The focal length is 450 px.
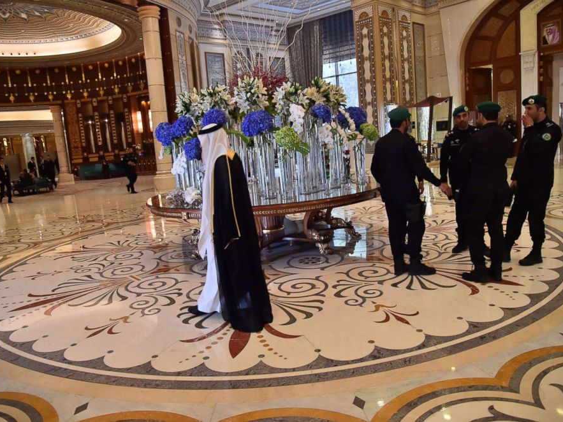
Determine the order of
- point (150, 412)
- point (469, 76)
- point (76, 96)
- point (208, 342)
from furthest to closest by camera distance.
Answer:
1. point (76, 96)
2. point (469, 76)
3. point (208, 342)
4. point (150, 412)

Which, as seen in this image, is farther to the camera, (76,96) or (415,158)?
(76,96)

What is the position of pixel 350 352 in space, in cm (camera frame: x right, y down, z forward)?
(38, 79, 250)

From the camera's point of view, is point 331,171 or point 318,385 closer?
point 318,385

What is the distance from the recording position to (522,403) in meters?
1.94

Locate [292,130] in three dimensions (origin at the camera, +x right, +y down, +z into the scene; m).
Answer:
(0.10, -0.72, 3.99)

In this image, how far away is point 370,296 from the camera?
3.30 metres

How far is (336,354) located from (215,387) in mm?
684

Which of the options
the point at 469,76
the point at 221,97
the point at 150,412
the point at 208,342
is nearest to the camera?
the point at 150,412

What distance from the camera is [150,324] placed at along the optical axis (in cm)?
310

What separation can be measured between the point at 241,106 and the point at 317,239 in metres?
1.47

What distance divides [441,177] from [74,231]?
17.8ft

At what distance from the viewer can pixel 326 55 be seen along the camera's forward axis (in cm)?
1706

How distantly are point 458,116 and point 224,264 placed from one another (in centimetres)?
251

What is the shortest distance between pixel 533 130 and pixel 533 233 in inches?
32.9

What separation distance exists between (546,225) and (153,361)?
452 centimetres

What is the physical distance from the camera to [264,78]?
4.64 metres

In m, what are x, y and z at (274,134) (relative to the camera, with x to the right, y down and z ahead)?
(-0.06, -0.70, 4.09)

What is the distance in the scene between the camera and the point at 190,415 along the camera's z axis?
2054 mm

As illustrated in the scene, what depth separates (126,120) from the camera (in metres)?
18.7

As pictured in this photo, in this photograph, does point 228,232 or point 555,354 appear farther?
point 228,232

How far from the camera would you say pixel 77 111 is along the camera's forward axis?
63.0 ft

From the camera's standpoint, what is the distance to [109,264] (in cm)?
473
